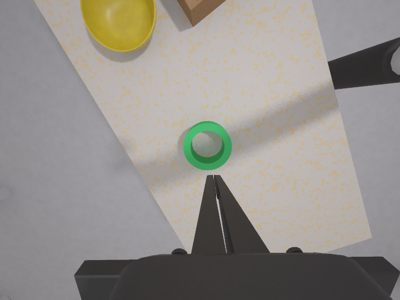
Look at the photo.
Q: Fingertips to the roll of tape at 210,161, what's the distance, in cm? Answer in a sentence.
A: Distance from the claw tips to the roll of tape at 210,161 is estimated at 25.7cm.
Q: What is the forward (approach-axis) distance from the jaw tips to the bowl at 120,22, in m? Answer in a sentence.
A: Ignoring sideways offset, the bowl at 120,22 is ahead of the fingertips along the approach axis by 0.282m.
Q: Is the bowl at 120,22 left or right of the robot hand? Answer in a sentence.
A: From the hand's current position, the bowl at 120,22 is to the left.
